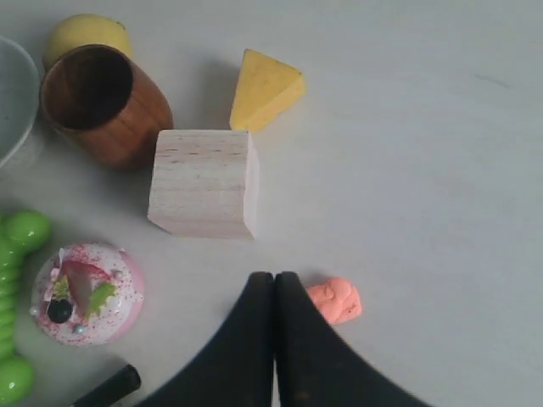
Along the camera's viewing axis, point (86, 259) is 27.4 centimeters out.
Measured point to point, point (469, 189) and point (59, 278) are 28.6 centimeters apart.
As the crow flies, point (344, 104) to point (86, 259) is 22.1 centimeters.
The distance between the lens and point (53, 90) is 28.0 centimeters.
